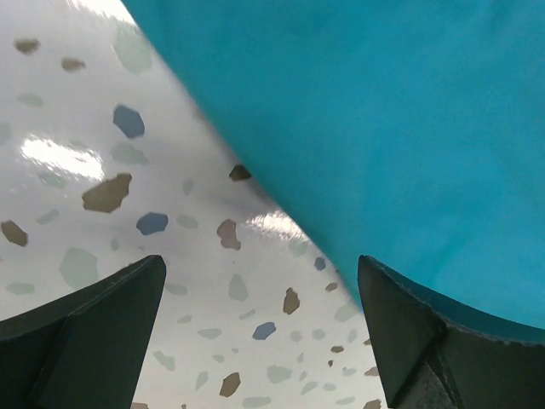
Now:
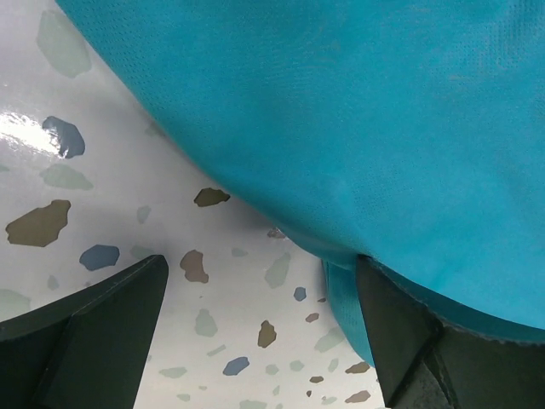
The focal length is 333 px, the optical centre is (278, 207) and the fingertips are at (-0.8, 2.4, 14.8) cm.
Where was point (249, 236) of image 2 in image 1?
[274, 208]
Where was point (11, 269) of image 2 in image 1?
[84, 231]
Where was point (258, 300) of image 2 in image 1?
[283, 268]
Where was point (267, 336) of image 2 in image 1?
[292, 303]
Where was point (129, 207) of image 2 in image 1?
[176, 180]
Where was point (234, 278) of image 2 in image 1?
[262, 246]
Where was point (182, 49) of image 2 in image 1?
[222, 49]
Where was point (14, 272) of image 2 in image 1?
[86, 234]
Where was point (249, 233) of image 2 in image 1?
[274, 206]
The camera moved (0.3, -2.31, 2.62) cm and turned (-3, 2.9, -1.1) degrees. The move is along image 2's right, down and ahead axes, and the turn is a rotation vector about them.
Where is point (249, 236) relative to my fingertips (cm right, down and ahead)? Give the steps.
In image 1: (274, 208)
Lens distortion: small
Without the rotation = (274, 208) rotated by (3, -2.9, 1.1) degrees = (257, 190)
Disparity in y = 190 − 236 = -46 px
Pixels from centre = 190 − 207 = -17 px
Depth = (focal length × move down − pixels from centre × move ahead) ÷ disparity = (333 × (-2.31) − (-17) × 2.62) ÷ (-46) = (-769.23 − (-44.54)) ÷ (-46) = -724.69 ÷ (-46) = 15.8 cm
Right of the camera = (x − centre x) × depth ÷ focal length = (249 − 278) × 15.8 ÷ 333 = -1.4 cm
Down from the camera = (y − centre y) × depth ÷ focal length = (236 − 207) × 15.8 ÷ 333 = 1.4 cm
From the fingertips = (right, down, depth) − fingertips = (-1.4, 1.4, 15.8) − (-0.8, 2.4, 14.8) = (-0.6, -1.0, 1.0) cm
Would closing now pinch that exact spot? maybe
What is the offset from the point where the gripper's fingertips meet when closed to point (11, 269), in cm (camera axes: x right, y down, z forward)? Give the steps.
In image 1: (84, 231)
Lens distortion: small
Without the rotation = (84, 231) rotated by (3, -2.9, 1.1) degrees = (61, 210)
Disparity in y = 210 − 269 = -59 px
Pixels from centre = 210 − 207 = 3 px
Depth = (focal length × move down − pixels from centre × move ahead) ÷ disparity = (333 × (-2.31) − 3 × 2.62) ÷ (-59) = (-769.23 − 7.86) ÷ (-59) = -777.09 ÷ (-59) = 13.2 cm
Right of the camera = (x − centre x) × depth ÷ focal length = (11 − 278) × 13.2 ÷ 333 = -10.6 cm
Down from the camera = (y − centre y) × depth ÷ focal length = (269 − 207) × 13.2 ÷ 333 = 2.5 cm
From the fingertips = (right, down, depth) − fingertips = (-10.6, 2.5, 13.2) − (-0.8, 2.4, 14.8) = (-9.8, 0.1, -1.6) cm
Would closing now pinch that exact spot? no
